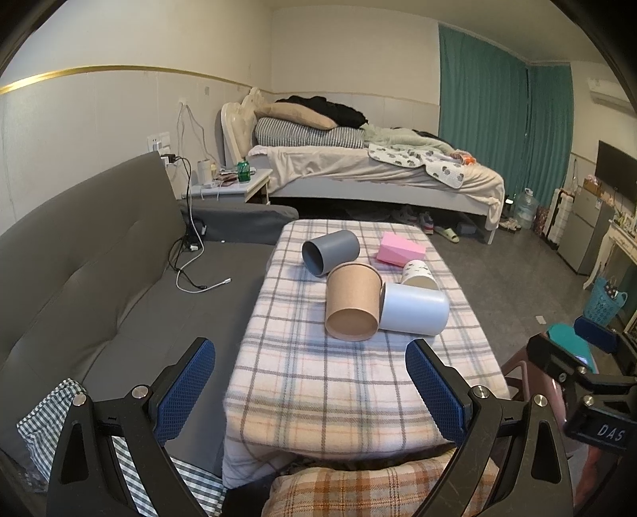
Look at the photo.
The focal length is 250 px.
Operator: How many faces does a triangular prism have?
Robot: A triangular prism has five faces.
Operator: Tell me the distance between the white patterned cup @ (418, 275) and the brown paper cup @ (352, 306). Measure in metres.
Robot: 0.139 m
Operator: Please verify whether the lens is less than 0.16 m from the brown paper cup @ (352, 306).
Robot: no
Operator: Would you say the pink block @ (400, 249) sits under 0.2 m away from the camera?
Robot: no
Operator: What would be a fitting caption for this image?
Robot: Cups on a plaid-covered table
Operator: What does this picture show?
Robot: A gripper's two jaws reach toward a cloth-covered table holding several cups and a pink object, in a room with a sofa, a bed and teal curtains.
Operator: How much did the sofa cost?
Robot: The photo can't tell us what the sofa cost.
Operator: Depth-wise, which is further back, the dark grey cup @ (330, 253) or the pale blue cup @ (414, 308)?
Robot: the dark grey cup
